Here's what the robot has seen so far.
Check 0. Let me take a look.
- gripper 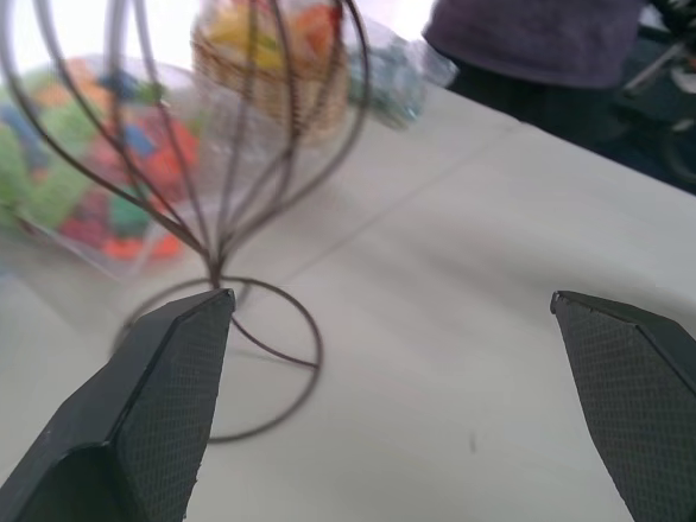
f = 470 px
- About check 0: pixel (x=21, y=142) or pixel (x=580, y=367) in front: pixel (x=580, y=367)
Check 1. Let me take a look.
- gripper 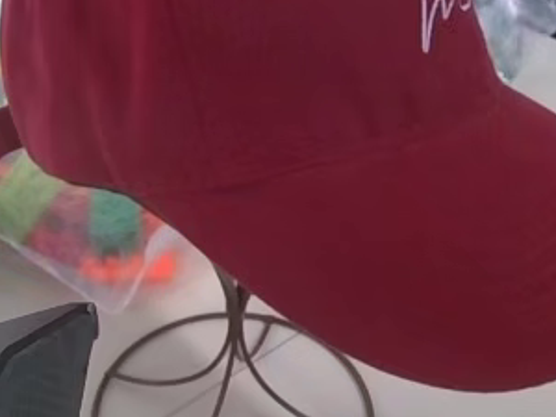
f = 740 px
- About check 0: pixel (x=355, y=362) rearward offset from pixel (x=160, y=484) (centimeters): 28
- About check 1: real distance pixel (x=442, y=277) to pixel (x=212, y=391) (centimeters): 24
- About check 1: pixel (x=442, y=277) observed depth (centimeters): 18
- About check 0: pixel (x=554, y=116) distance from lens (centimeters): 87
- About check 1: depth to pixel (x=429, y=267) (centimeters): 18
